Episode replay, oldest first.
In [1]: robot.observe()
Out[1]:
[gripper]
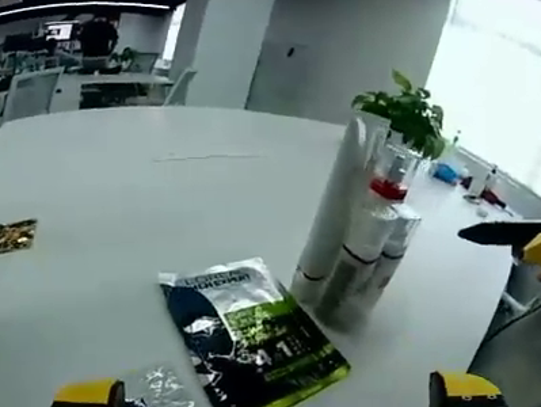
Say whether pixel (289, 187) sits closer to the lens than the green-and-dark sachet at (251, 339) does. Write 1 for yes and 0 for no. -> 0
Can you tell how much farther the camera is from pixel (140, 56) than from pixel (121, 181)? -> 270.7 centimeters
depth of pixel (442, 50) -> 202.5 centimeters
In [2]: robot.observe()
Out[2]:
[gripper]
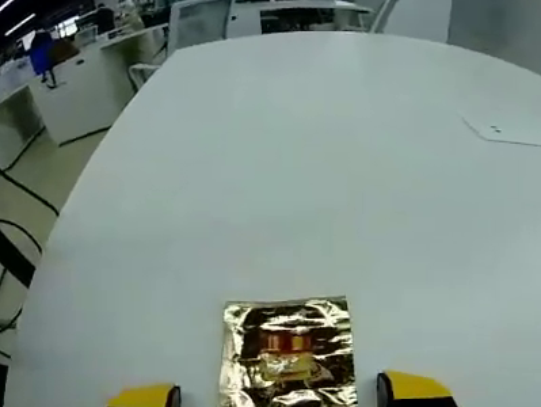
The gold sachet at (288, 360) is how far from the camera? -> 12.2 centimeters
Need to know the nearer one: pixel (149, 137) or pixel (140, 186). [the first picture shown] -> Pixel (140, 186)
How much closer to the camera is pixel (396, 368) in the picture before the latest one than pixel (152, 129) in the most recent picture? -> 10.1 centimeters
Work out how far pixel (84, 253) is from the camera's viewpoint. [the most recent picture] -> 18.6 centimeters
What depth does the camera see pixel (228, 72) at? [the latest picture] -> 44.3 centimeters
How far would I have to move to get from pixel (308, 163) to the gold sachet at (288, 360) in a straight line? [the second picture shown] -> 15.5 centimeters
